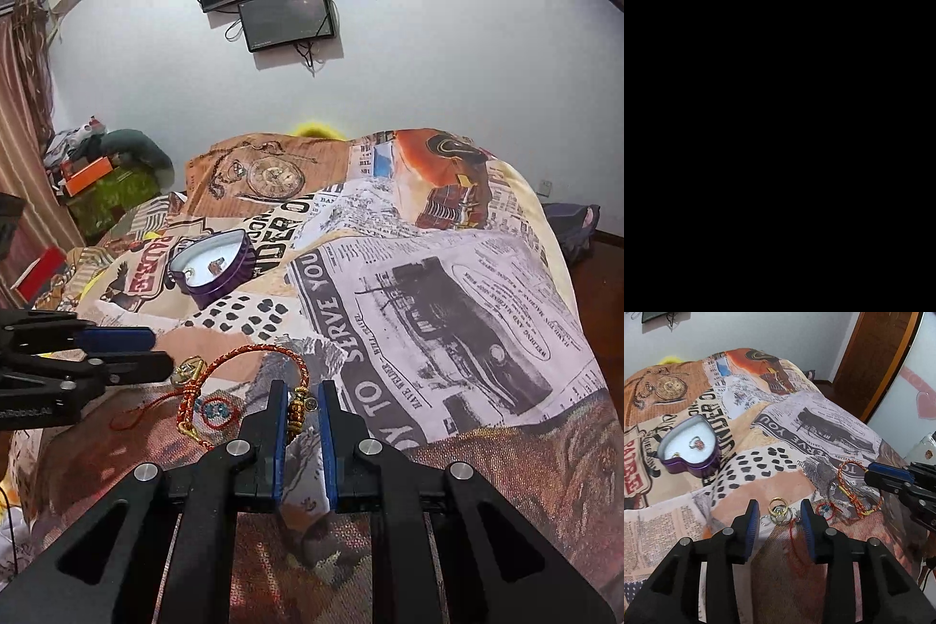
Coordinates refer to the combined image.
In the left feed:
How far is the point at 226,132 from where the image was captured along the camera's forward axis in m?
1.320

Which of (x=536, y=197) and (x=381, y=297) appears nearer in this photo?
(x=381, y=297)

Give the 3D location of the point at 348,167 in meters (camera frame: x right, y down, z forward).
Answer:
(0.091, -0.350, 0.655)

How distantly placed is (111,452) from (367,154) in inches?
30.59

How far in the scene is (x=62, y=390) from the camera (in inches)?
3.39

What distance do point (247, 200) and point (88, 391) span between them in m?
0.542

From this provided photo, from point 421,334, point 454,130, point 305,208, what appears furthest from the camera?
point 454,130

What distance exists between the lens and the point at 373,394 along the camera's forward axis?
0.542ft

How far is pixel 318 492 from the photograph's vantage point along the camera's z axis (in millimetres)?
109

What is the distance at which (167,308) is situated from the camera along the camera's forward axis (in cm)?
32.0

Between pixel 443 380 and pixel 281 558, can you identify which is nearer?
pixel 281 558

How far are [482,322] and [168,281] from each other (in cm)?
36.1

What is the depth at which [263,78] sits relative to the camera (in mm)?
1074

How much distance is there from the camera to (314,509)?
104 millimetres

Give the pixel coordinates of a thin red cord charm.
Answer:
(187, 405)

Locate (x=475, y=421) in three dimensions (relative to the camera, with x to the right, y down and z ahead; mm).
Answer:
(90, 59, 136)

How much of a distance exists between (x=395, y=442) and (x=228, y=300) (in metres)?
0.174

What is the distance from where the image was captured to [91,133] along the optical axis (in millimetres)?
1084

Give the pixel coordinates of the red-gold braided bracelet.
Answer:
(259, 358)
